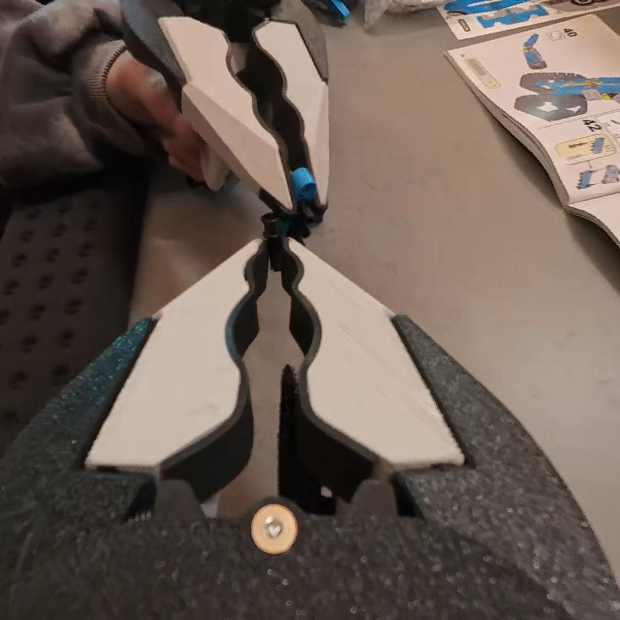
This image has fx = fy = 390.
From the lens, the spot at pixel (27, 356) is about 0.210 meters away.
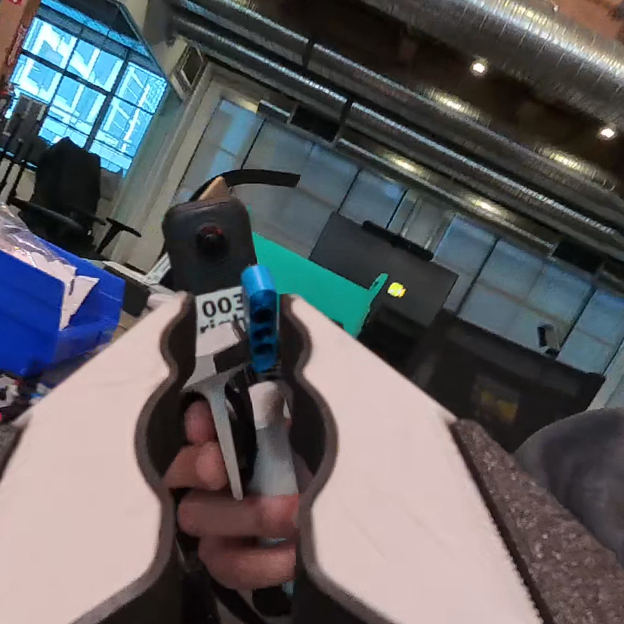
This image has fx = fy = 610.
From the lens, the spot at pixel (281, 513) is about 0.257 meters away.
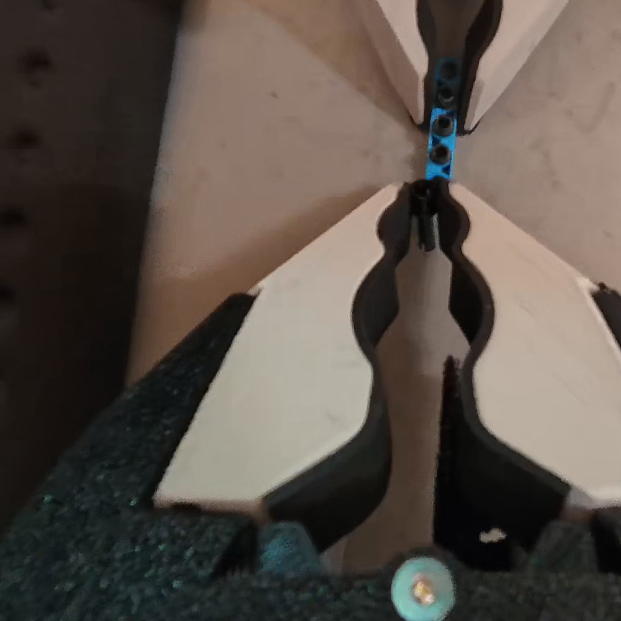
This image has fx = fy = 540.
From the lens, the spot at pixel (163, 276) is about 0.183 meters away.
